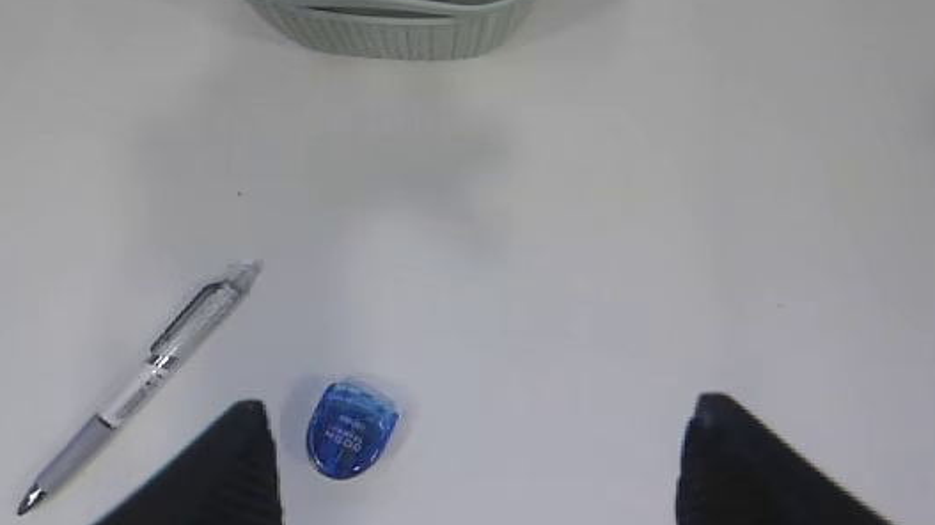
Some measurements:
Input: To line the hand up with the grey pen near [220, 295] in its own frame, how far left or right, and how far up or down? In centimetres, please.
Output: Shift 11.6 cm to the left and 12.3 cm down.
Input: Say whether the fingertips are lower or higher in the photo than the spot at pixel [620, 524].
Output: In the photo, the fingertips appear higher than the spot at pixel [620, 524].
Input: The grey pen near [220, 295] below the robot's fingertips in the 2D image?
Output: No.
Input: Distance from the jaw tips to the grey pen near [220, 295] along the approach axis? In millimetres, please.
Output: Roughly 271 mm ahead of the tips.
